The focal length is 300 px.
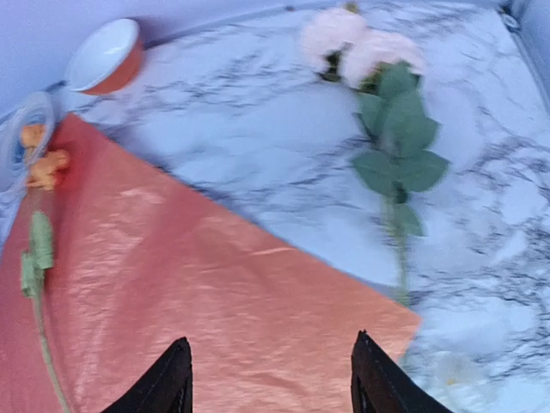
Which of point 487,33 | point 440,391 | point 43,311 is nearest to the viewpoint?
point 440,391

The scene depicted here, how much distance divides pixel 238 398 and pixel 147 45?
17.80 inches

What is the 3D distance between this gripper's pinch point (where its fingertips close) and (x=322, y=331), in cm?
14.3

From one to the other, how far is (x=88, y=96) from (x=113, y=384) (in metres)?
0.392

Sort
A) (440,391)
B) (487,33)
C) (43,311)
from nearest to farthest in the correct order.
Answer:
(440,391)
(487,33)
(43,311)

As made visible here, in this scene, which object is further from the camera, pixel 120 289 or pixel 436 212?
pixel 120 289

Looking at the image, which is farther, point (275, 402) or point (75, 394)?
point (75, 394)

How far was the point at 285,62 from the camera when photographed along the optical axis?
295mm

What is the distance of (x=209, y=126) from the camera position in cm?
29.7

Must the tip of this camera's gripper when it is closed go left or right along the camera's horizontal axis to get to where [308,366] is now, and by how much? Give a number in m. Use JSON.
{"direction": "right", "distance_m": 0.032}

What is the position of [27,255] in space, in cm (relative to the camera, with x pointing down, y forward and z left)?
(6.8, 29.6, 31.7)

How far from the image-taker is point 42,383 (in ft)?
0.898

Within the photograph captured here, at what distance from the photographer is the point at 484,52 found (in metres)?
0.242

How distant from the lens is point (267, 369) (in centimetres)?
22.2

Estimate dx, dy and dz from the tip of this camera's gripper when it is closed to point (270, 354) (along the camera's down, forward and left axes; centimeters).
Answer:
(7.3, 13.2, -0.1)

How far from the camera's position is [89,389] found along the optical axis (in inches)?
10.04

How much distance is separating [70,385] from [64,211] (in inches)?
8.79

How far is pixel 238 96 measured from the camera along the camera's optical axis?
297 millimetres

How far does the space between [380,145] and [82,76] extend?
0.382 metres

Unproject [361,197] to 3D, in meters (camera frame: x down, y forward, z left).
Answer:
(-0.006, 0.240, -0.078)

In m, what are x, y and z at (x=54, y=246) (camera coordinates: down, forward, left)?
(0.054, 0.308, 0.272)

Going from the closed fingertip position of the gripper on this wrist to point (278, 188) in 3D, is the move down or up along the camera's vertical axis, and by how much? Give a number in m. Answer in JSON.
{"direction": "up", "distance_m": 0.066}

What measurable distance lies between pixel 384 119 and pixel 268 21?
21.7 cm

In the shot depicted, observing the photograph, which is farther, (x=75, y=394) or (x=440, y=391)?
(x=75, y=394)

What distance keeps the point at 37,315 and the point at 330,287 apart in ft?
1.241

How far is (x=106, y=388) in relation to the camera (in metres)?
0.251

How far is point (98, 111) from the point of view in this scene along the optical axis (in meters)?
0.355
